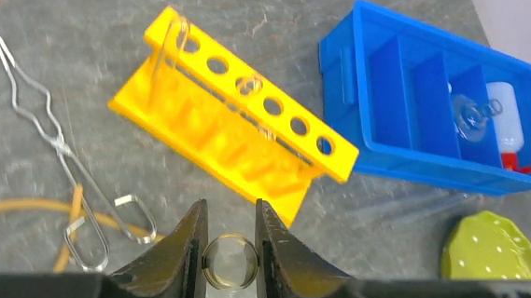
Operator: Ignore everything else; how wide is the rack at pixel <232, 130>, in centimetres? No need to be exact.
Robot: 12 cm.
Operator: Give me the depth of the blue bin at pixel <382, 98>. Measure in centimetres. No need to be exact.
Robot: 50 cm.
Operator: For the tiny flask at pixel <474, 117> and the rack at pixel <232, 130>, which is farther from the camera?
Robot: The tiny flask.
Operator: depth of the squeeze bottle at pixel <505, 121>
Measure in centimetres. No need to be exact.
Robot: 54 cm.
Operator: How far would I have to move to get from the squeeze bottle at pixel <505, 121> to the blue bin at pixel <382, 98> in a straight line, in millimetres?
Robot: 205 mm.
